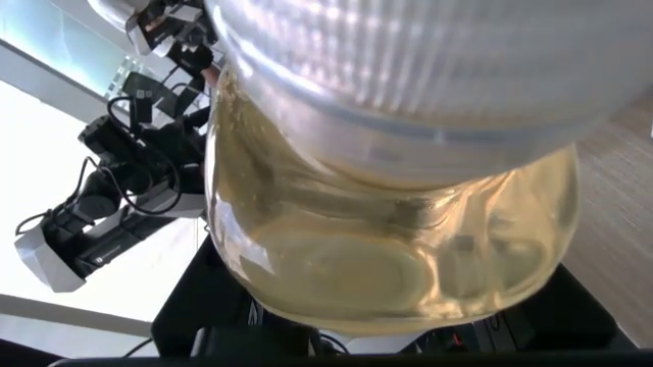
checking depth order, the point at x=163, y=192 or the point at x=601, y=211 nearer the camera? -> Going with the point at x=601, y=211.
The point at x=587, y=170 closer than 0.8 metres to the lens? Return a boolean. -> true
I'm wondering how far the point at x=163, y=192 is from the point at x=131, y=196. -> About 0.045 metres.
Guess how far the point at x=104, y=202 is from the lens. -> Its depth is about 0.445 metres.
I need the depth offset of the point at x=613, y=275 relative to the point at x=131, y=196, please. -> Around -0.150 metres, I think.
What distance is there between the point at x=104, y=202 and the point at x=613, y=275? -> They're about 0.583 metres apart.
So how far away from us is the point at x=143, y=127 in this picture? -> Somewhere near 0.438 metres.
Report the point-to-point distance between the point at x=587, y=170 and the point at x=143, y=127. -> It's about 0.536 metres.
